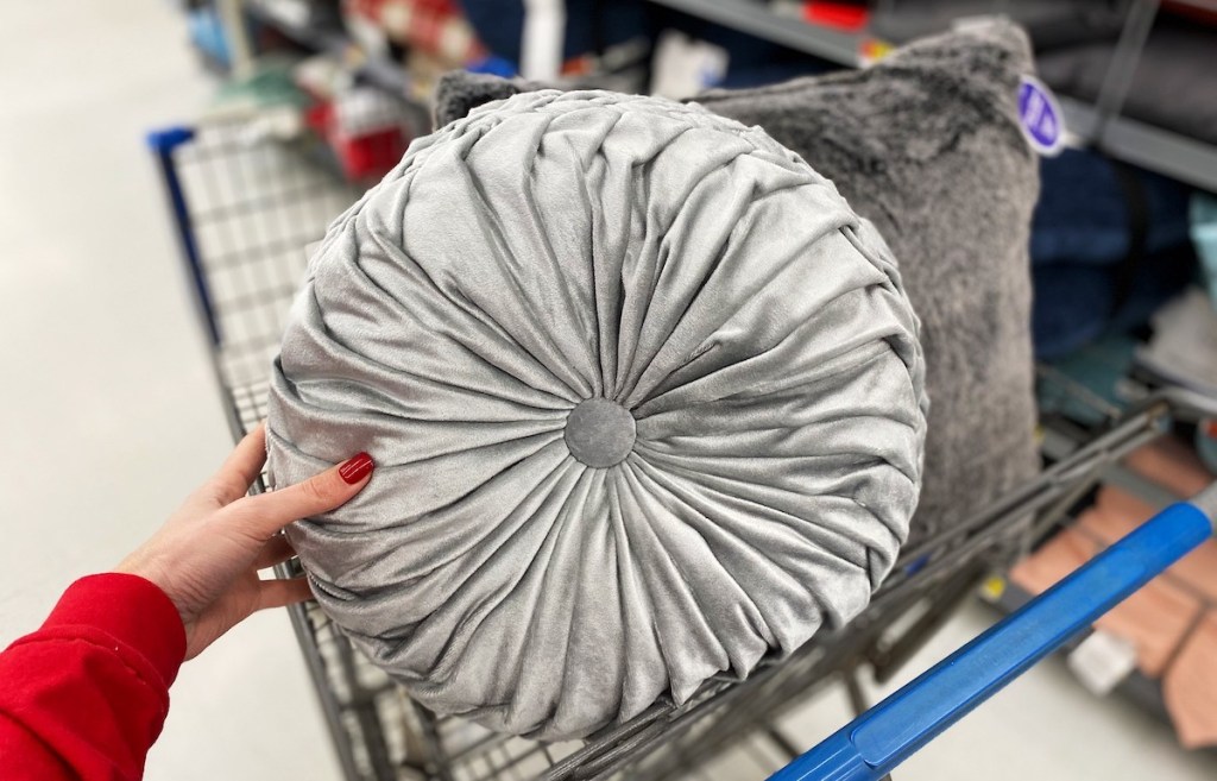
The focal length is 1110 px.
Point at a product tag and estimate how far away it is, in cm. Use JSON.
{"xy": [1041, 117], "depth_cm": 96.8}
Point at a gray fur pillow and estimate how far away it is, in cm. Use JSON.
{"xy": [932, 225], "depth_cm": 86.0}
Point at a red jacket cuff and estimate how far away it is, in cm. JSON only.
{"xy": [127, 617], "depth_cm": 63.7}
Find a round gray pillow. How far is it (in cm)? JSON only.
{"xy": [600, 408], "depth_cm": 62.8}
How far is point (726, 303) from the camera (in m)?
0.61
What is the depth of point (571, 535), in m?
0.62
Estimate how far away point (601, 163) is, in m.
0.62
